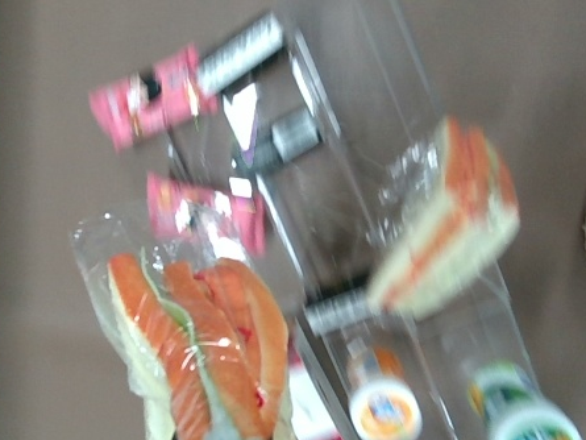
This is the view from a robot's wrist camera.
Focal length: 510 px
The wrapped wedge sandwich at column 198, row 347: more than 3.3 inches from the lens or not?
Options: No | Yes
Yes
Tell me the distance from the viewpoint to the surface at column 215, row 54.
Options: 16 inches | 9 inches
16 inches
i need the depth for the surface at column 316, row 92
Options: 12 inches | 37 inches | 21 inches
21 inches
